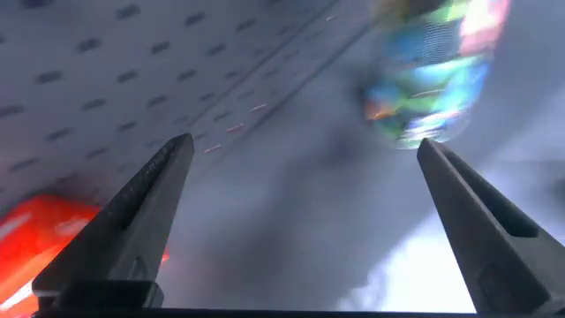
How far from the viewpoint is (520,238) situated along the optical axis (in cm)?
7.4

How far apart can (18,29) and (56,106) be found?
0.040 meters

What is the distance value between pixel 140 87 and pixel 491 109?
249mm

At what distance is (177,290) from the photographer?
8.98 inches

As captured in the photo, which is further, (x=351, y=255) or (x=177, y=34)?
(x=351, y=255)

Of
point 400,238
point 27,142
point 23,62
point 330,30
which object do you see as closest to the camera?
point 23,62

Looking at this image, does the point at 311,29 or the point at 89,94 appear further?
the point at 311,29

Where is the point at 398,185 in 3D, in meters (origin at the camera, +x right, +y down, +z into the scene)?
(0.085, 0.015, 0.217)

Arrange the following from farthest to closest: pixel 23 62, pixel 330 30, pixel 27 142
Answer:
pixel 330 30
pixel 27 142
pixel 23 62

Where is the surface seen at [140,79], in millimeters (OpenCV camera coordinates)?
(-85, -51, 172)

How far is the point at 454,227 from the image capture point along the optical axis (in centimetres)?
9.8

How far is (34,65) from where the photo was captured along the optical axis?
0.442 ft

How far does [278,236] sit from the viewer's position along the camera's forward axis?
224 millimetres

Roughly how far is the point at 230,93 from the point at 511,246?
195 millimetres

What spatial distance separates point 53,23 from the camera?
0.129 meters

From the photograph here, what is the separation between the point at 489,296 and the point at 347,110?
0.616 feet

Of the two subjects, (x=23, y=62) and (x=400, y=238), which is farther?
(x=400, y=238)

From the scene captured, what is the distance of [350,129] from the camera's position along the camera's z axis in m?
0.243

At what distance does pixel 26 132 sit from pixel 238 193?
0.143m

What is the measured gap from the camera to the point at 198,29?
0.174 metres

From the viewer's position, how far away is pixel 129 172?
214 millimetres

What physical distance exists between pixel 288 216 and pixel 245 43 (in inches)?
5.15

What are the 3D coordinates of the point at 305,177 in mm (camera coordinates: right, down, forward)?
(17, 10, 237)
